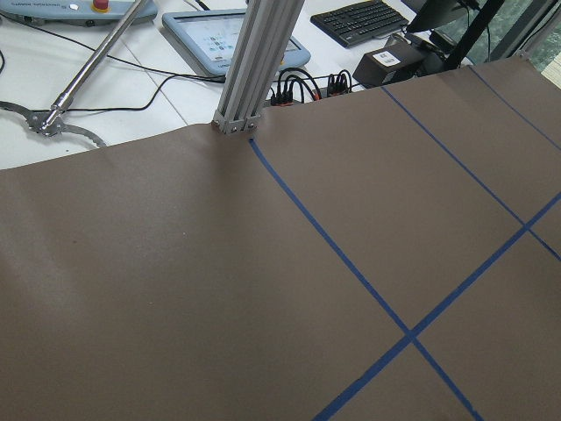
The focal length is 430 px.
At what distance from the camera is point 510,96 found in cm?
109.4

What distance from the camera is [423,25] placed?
111.0cm

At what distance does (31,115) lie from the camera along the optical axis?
63.7 cm

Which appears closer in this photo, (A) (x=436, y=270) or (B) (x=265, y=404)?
(B) (x=265, y=404)

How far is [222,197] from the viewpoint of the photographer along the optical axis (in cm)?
55.4

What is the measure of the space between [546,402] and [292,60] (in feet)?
2.626

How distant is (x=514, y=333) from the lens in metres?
0.585

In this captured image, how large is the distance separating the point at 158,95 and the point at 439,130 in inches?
21.70

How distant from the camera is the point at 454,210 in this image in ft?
2.331

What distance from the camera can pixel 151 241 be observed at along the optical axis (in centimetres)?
47.9

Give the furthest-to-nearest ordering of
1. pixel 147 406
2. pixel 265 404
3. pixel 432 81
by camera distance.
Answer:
pixel 432 81
pixel 265 404
pixel 147 406

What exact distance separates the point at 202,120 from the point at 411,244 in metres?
0.442

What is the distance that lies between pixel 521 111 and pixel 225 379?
97.7 cm

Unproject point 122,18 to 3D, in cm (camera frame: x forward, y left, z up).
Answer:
(80.8, 36.0, 36.8)

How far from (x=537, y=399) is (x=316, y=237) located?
345 millimetres

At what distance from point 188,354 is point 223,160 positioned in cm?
27.5

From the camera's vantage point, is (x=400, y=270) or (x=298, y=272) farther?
(x=400, y=270)

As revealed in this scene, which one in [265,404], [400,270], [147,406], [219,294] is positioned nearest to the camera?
[147,406]

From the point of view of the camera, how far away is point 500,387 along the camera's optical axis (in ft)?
1.715

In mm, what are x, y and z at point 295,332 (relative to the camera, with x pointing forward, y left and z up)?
(472, 17, -135)

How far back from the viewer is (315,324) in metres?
0.488

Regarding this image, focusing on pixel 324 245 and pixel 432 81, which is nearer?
pixel 324 245

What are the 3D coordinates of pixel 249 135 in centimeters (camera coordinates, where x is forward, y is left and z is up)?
(64.3, 9.3, 11.4)
